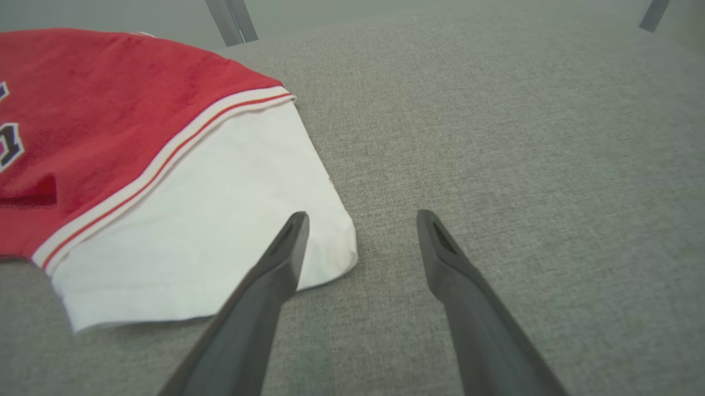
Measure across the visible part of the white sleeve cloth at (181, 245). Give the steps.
Real size ≈ 12.7 cm
Endpoints: (63, 301), (328, 177)
Apparent size = √((328 - 63)² + (301 - 177)²) = 293 px
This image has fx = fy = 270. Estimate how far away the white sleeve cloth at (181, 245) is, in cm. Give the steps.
Distance from the camera = focal length × real size / apparent size = 270 × 12.7 / 293 = 11.7 cm
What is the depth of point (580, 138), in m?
0.14
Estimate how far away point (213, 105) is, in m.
0.16
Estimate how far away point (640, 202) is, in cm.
11.5
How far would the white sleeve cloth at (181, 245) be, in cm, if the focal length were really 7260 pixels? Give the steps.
Distance from the camera = focal length × real size / apparent size = 7260 × 12.7 / 293 = 314.7 cm
